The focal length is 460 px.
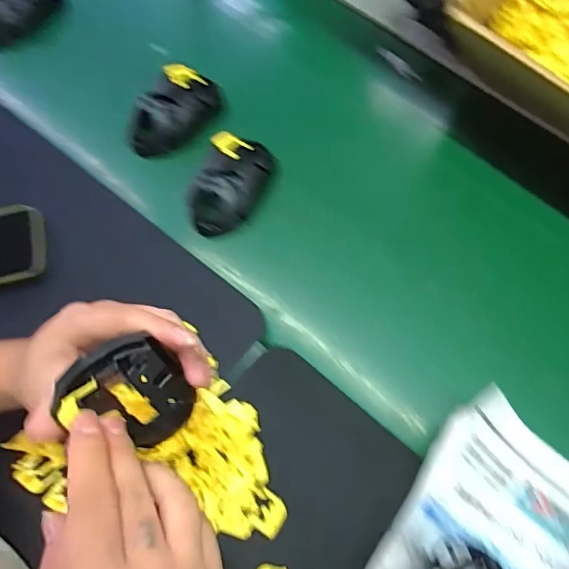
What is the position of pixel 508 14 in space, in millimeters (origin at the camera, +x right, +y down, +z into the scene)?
(229, -269, 475)

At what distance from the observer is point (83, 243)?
0.528m

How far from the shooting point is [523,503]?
13.85 inches

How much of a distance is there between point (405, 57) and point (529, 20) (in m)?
0.158

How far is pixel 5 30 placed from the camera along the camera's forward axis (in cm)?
61.4

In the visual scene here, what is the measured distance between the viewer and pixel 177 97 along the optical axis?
0.548 meters

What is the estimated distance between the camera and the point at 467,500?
0.346 metres

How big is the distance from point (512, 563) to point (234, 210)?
0.413 meters

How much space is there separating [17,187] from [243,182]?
0.775ft

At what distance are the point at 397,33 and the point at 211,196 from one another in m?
0.326

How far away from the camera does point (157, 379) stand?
0.861ft

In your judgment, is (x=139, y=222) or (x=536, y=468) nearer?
(x=536, y=468)

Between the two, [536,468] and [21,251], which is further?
[21,251]

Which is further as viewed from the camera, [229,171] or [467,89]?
[467,89]

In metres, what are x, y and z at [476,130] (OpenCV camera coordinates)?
(0.239, -0.187, 0.567)

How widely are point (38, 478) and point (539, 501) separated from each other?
43.4cm

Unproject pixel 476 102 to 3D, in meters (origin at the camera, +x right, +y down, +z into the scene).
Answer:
(0.234, -0.216, 0.559)

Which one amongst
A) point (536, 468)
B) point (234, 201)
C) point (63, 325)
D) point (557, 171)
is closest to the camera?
point (63, 325)

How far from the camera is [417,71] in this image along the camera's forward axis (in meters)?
0.588

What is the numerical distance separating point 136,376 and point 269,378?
18.7cm

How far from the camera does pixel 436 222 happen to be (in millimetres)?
625

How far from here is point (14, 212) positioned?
0.502 meters

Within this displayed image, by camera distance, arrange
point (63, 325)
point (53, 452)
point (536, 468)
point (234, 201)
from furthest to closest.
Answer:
point (234, 201), point (53, 452), point (536, 468), point (63, 325)
